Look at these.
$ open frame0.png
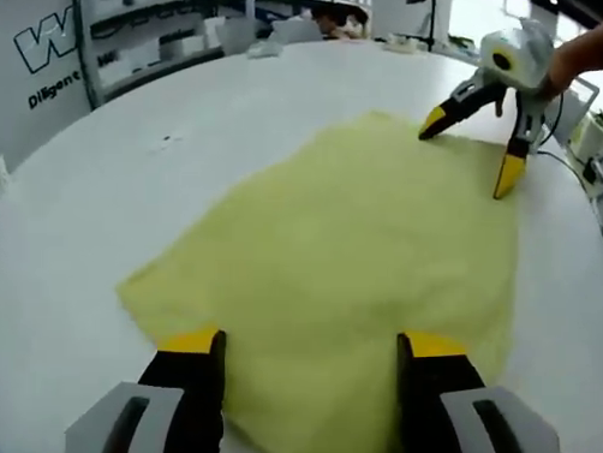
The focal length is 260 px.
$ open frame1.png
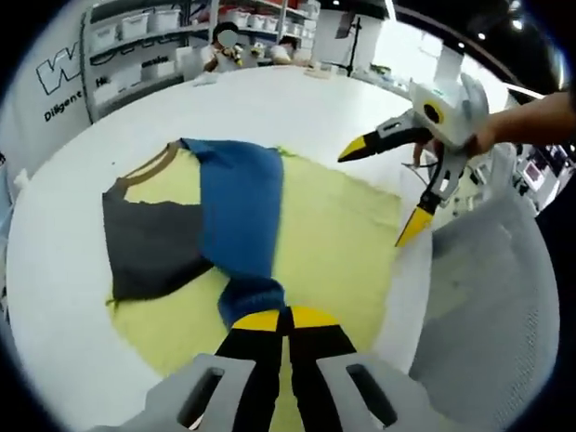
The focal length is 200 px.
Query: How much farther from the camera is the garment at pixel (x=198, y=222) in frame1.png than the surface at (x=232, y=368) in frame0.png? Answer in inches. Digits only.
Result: 4.3
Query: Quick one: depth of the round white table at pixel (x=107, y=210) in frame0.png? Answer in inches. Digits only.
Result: 8.0
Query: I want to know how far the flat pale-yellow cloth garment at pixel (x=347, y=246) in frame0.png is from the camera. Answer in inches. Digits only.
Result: 6.1
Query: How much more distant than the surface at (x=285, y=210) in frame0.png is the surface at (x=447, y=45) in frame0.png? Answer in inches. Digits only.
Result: 82.5
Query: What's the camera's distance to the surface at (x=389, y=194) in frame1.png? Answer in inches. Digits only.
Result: 11.9
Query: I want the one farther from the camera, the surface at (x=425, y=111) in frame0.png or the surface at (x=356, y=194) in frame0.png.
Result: surface at (x=425, y=111) in frame0.png
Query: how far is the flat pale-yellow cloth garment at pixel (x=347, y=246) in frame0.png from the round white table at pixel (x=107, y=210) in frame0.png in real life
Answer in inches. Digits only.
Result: 9.1
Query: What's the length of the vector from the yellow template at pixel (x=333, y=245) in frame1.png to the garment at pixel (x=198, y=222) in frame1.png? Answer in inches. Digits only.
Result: 6.3
